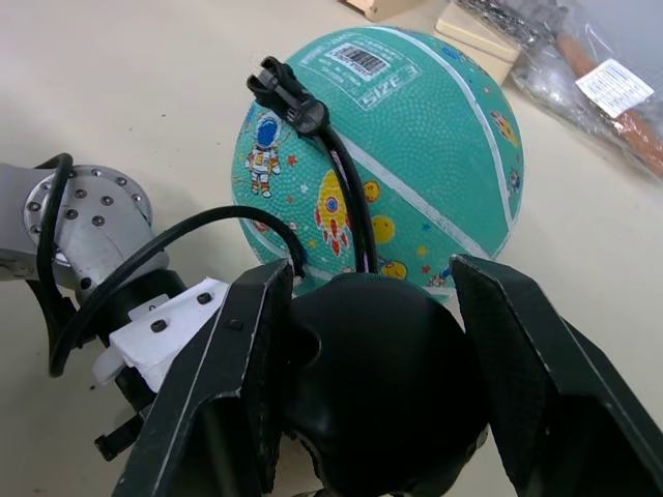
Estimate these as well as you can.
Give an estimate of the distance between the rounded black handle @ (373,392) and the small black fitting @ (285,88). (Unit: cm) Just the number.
12.8
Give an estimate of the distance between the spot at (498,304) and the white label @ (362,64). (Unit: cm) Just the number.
15.4
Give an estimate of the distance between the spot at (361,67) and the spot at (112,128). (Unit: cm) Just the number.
25.8
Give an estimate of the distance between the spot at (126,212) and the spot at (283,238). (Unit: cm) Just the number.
8.6
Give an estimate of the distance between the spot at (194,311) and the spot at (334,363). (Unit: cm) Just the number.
11.0
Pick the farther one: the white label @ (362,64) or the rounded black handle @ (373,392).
white label
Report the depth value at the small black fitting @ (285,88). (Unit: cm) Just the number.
16.0
